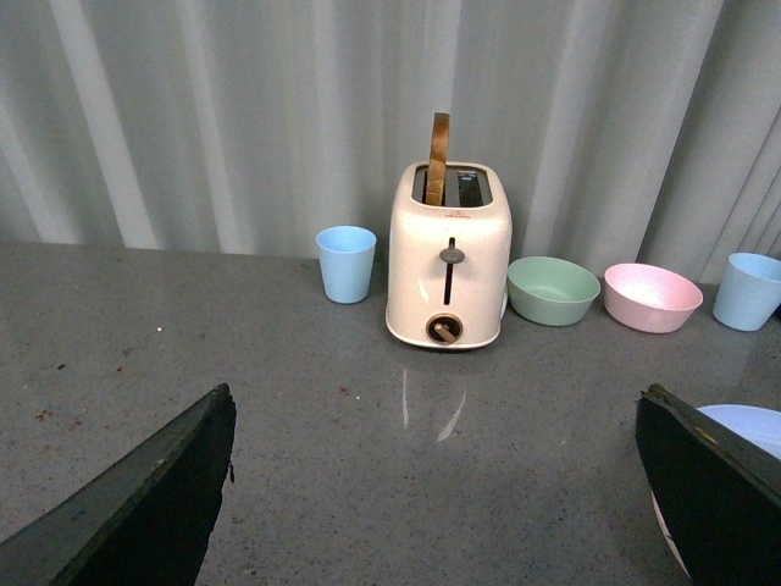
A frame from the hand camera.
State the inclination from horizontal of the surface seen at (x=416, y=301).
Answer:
90°
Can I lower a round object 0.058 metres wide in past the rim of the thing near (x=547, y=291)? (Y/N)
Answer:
Y
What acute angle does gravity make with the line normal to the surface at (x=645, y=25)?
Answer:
83°
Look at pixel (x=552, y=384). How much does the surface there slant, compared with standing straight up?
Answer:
90°
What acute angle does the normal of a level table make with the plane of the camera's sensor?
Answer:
30°
